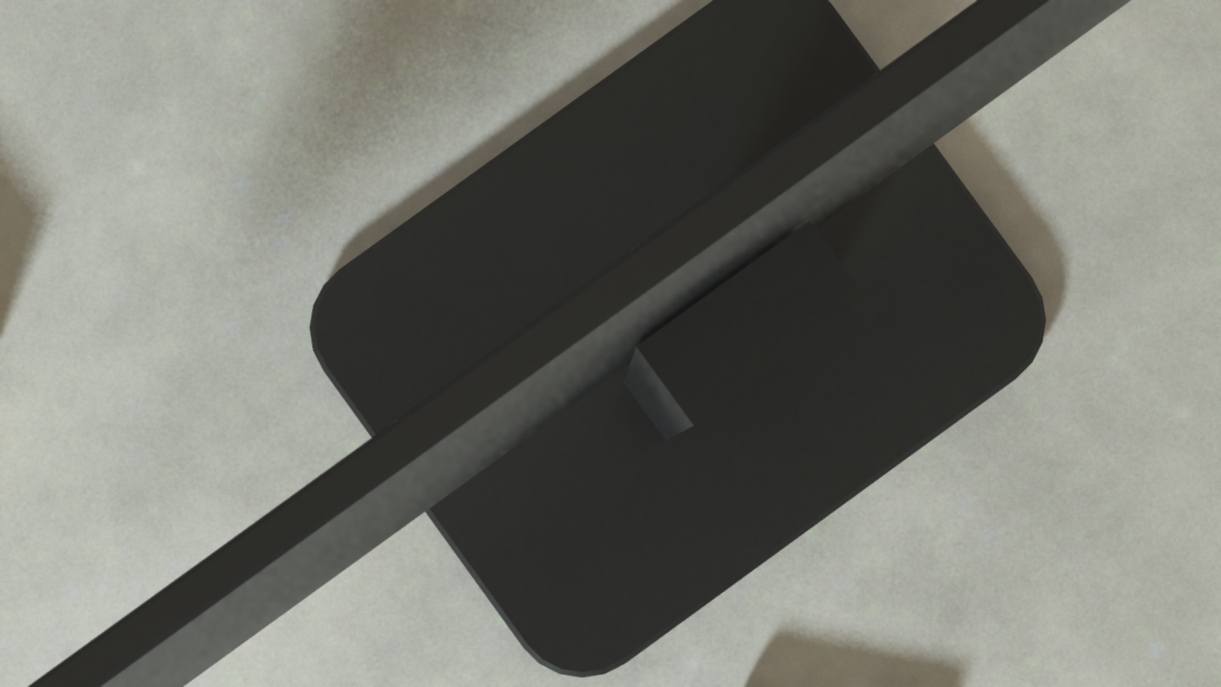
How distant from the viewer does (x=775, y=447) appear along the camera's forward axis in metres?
1.010

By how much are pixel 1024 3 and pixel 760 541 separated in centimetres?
48.3

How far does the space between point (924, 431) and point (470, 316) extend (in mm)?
163

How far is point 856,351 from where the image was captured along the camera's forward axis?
1012mm

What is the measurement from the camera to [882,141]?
0.630m

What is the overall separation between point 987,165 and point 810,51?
2.95 inches

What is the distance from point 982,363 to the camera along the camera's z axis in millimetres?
1012

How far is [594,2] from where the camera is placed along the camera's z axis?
40.43 inches

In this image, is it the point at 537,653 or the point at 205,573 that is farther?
the point at 537,653

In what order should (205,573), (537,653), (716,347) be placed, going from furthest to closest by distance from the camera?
(537,653)
(716,347)
(205,573)

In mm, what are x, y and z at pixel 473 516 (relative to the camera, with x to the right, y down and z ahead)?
(-48, 60, 1008)

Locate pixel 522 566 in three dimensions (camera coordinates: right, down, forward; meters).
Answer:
(-0.030, 0.077, 1.007)

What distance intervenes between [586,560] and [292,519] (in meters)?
0.473

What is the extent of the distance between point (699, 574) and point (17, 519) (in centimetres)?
24.0

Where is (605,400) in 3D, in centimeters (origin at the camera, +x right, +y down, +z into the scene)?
(-0.2, 2.0, 101.0)

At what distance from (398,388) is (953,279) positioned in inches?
7.78

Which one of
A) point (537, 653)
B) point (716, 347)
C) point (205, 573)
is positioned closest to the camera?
point (205, 573)

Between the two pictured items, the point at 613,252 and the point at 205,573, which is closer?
the point at 205,573

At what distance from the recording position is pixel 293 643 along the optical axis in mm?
1015

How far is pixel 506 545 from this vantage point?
100.8cm

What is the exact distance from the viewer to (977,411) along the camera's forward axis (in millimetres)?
1021

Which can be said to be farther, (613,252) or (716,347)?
(613,252)

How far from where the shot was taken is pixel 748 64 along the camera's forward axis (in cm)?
101.6
